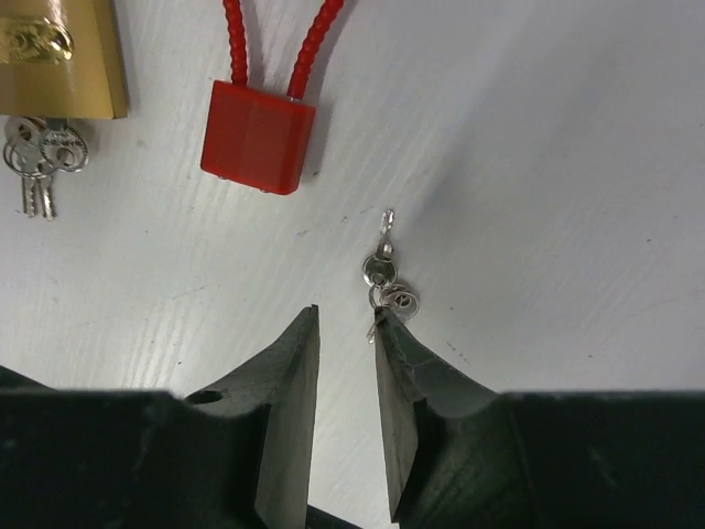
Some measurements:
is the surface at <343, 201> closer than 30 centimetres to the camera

yep

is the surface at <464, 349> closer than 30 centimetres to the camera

yep

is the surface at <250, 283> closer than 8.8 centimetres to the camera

nope

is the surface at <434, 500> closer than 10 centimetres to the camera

yep

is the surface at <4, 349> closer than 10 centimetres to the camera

nope

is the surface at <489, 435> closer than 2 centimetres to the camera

nope

